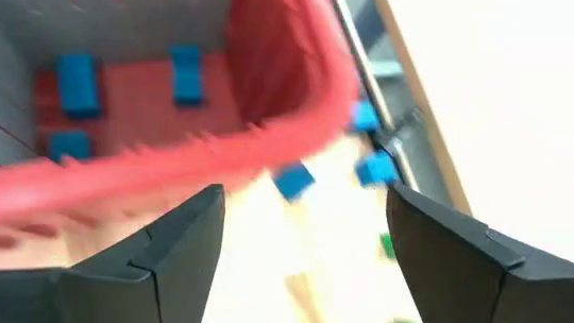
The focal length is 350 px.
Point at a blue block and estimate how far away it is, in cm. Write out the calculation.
Location: (293, 177)
Opposite edges: (280, 191), (306, 169)
Size in pixels = sqrt((306 - 280)^2 + (191 - 169)^2) = 34 px
Actual size: about 3.8 cm
Depth = focal length * actual size / size in pixels = 350 * 3.8 / 34 = 39.1 cm
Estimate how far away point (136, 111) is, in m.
0.360
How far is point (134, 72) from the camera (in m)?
0.369
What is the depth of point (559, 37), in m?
0.536
